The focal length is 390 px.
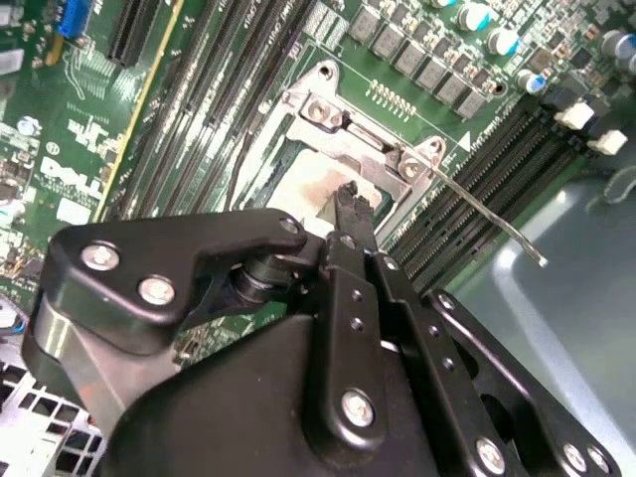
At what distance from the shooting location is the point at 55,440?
9.12 inches

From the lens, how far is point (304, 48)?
14.7 centimetres

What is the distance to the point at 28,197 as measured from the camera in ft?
0.585

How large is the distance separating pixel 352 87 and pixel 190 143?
70mm

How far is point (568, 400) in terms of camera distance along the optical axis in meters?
0.137

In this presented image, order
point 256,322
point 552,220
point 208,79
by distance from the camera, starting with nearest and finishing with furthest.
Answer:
point 208,79 < point 552,220 < point 256,322

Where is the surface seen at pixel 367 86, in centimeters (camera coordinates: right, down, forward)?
(2.0, -5.9, 15.5)

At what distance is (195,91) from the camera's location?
153mm

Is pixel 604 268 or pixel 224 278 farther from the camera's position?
pixel 604 268

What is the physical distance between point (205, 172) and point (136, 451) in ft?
0.446

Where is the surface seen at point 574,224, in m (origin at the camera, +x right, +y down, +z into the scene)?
(0.114, -0.005, 0.172)

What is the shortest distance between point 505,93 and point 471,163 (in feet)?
0.099

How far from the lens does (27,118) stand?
0.159 m

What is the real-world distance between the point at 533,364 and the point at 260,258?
0.121 metres

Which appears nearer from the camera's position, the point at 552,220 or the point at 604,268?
the point at 604,268

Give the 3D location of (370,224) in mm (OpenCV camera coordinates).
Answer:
(20, -5, 149)

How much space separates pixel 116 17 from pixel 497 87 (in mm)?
143

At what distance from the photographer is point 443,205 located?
182 millimetres

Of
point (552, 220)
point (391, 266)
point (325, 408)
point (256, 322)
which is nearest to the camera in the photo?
point (325, 408)

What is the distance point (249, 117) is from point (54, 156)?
8.8cm

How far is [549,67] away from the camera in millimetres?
152

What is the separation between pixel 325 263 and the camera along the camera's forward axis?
106mm

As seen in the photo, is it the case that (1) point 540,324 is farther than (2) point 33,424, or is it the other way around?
(2) point 33,424
